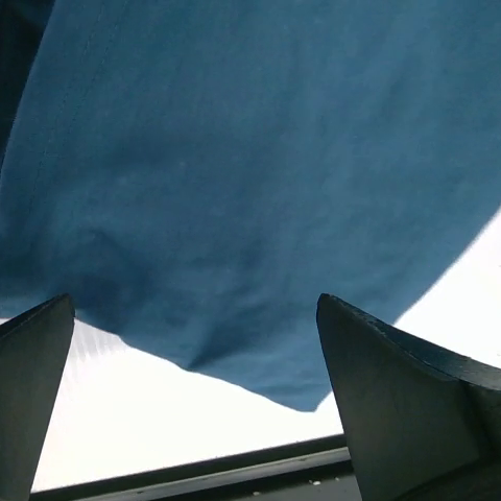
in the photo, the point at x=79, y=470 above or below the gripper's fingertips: below
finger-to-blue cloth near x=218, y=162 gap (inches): 2.1
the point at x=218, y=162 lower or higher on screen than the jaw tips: higher
